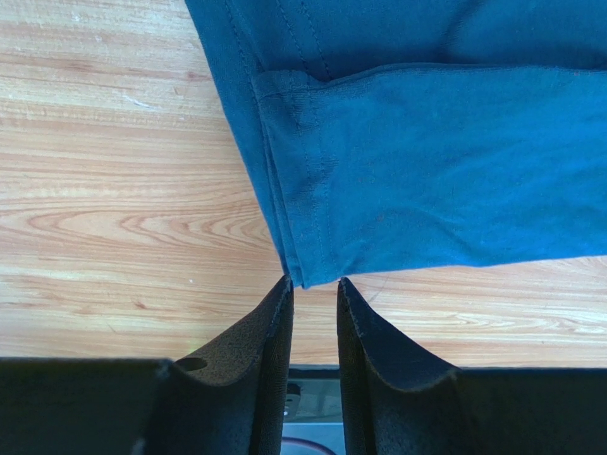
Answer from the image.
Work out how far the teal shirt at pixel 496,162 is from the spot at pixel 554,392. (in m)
approx. 0.154 m
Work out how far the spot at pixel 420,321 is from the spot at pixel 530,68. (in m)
approx. 0.193 m
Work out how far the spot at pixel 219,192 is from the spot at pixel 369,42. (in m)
approx. 0.091 m
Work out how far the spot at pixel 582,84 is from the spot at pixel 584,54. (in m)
approx. 0.010 m
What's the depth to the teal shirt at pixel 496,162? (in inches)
approx. 6.6 in
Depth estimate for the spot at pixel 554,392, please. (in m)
approx. 0.031 m
